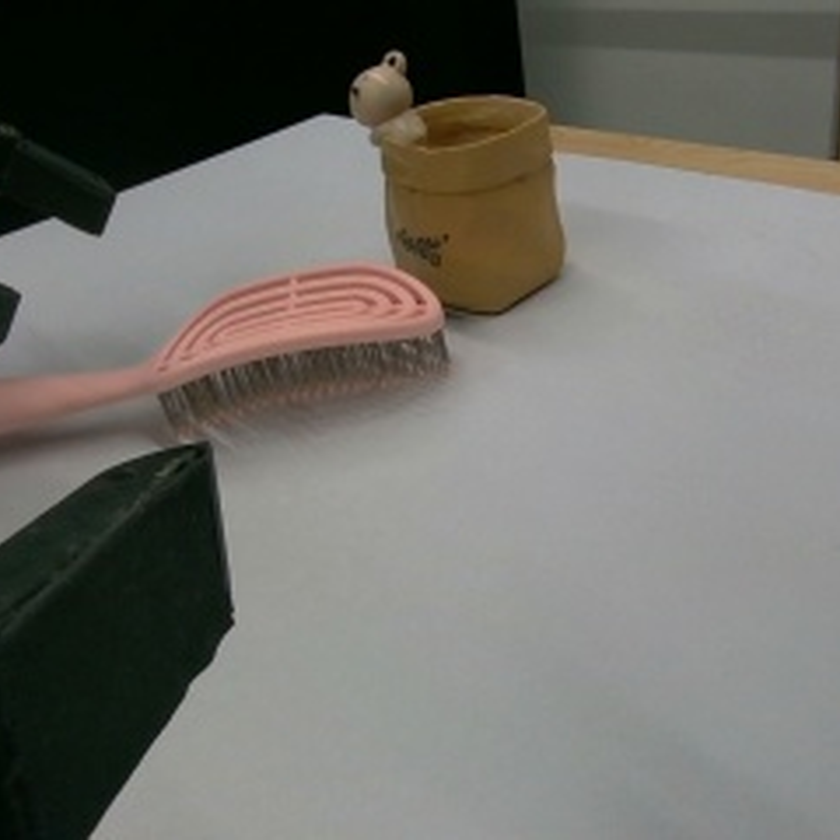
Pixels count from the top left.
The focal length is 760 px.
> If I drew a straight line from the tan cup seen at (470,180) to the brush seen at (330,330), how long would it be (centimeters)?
About 8.5 centimeters.
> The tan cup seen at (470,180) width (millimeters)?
About 77 millimeters.
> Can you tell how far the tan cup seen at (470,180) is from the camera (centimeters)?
About 30.7 centimeters.
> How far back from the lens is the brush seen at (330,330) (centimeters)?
About 28.1 centimeters.
